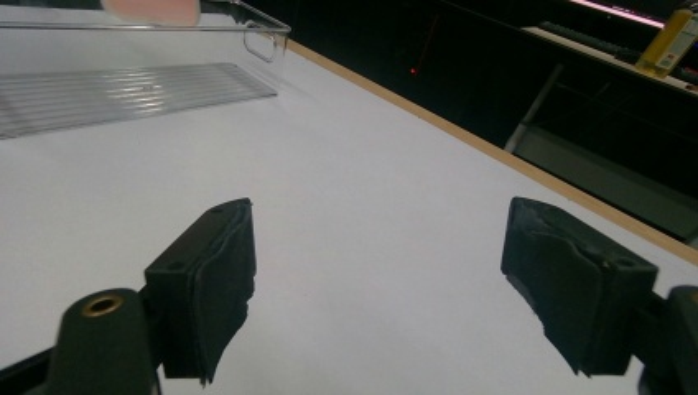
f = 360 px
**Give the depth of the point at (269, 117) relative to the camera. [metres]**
0.354 metres

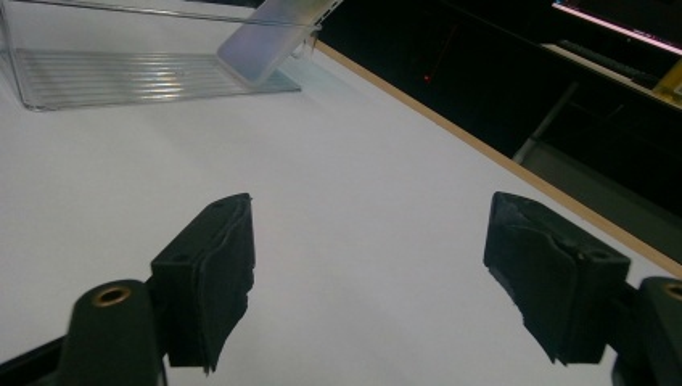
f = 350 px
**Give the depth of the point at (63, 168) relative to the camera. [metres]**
0.203 metres

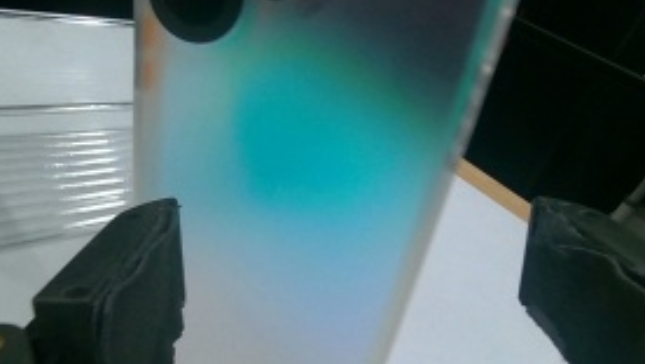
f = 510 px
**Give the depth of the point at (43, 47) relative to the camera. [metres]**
0.395 metres

